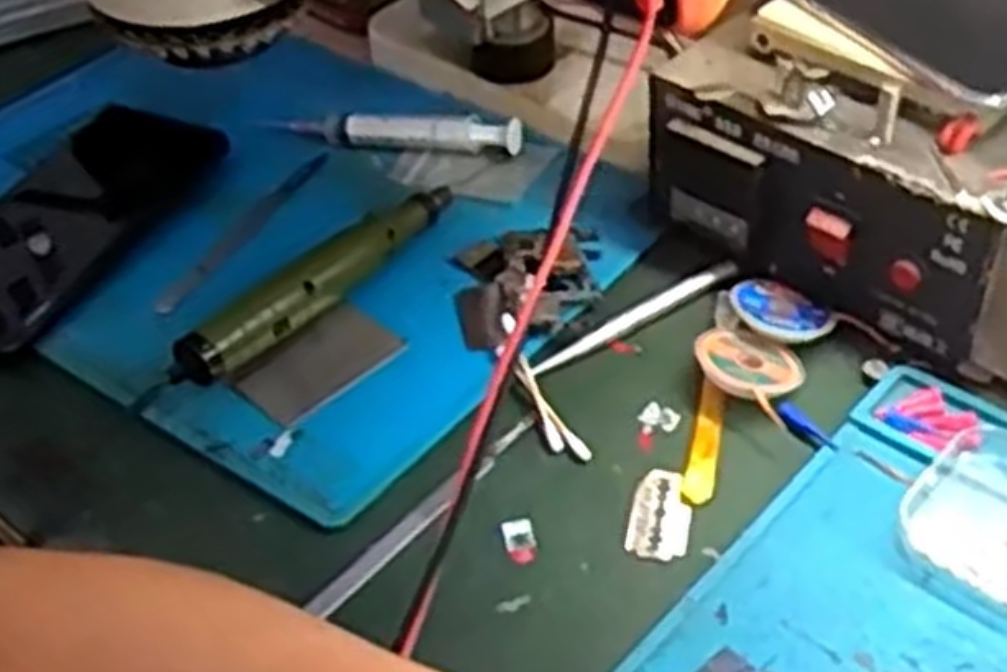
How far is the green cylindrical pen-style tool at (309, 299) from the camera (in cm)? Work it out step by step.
Edges: (171, 383), (447, 191)
Physical size across the view ≈ 14.6 cm
Size in pixels = sqrt((447 - 171)^2 + (383 - 191)^2) = 336 px
Focal length ≈ 1260 px
Depth = focal length * physical size / size in pixels = 1260 * 14.6 / 336 = 54.8 cm
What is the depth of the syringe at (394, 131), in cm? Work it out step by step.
Edges: (264, 126), (524, 138)
Physical size across the view ≈ 13.1 cm
Size in pixels = sqrt((524 - 264)^2 + (138 - 126)^2) = 260 px
Depth = focal length * physical size / size in pixels = 1260 * 13.1 / 260 = 63.5 cm
